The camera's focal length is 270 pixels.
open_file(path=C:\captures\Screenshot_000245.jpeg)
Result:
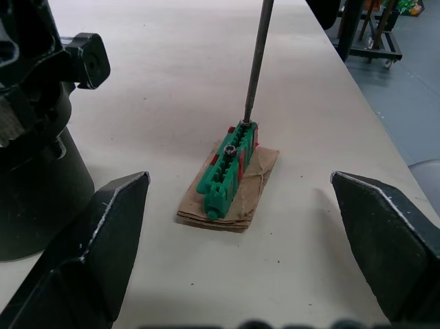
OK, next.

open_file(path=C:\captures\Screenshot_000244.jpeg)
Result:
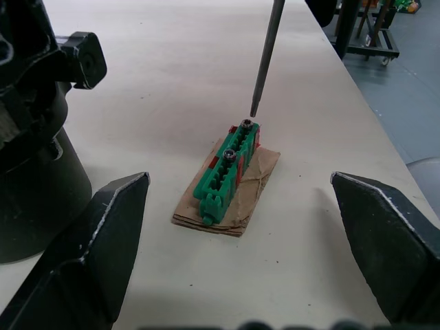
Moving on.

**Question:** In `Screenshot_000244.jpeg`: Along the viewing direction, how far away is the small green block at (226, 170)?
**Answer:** 10.4 centimetres

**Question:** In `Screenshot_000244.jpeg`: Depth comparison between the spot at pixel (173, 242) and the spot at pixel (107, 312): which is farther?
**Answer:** the spot at pixel (173, 242)

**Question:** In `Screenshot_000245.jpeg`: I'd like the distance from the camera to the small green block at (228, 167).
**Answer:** 10.0 centimetres

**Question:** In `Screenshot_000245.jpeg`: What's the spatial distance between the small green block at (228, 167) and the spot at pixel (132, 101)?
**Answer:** 9.0 centimetres

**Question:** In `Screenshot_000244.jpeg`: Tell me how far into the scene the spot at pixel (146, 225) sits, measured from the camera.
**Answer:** 9.9 centimetres

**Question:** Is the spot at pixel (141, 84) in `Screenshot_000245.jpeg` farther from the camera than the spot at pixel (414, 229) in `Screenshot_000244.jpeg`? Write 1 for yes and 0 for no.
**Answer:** 1

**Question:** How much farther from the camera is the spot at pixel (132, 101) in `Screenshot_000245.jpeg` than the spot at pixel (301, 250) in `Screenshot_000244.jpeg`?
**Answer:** 6.7 centimetres

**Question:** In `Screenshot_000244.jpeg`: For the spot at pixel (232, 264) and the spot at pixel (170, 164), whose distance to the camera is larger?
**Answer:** the spot at pixel (170, 164)

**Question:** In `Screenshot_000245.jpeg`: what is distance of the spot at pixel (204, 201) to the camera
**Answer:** 9.4 centimetres

